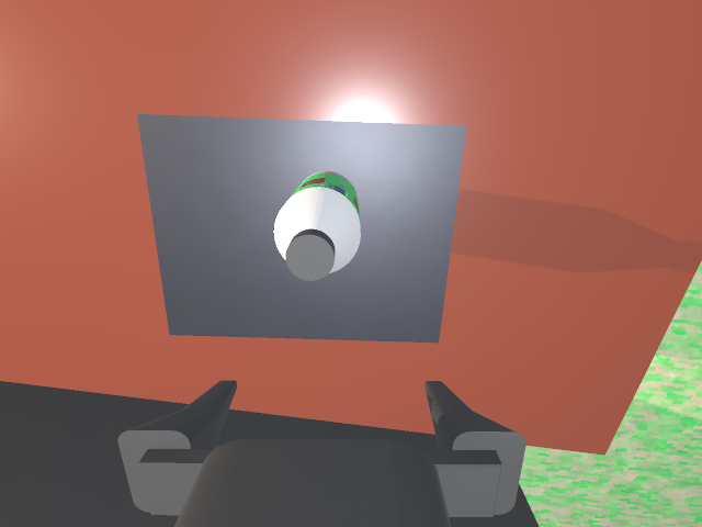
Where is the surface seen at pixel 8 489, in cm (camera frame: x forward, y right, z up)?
(57.7, -51.7, -34.0)

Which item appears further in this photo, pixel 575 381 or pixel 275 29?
pixel 575 381

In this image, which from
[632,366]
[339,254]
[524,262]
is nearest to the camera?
[339,254]

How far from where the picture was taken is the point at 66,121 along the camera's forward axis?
1.227 feet

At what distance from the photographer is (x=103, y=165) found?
388mm

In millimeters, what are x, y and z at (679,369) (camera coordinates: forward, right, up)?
(1278, 1097, -354)

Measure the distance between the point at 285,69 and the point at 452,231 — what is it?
231 millimetres

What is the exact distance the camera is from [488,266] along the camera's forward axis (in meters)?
0.425

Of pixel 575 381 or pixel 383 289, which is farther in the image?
pixel 575 381

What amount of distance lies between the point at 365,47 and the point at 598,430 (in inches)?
21.44

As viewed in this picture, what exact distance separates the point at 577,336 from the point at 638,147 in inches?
8.51

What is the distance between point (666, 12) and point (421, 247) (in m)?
0.301

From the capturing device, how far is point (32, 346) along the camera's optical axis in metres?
0.461

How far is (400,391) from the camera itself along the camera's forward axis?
1.585ft

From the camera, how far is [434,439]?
80.6 centimetres

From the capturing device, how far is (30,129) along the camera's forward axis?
1.235 feet

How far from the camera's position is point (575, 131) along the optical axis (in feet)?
1.236

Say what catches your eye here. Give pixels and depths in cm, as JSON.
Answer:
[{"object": "bottle", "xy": [323, 217], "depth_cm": 25.6}]
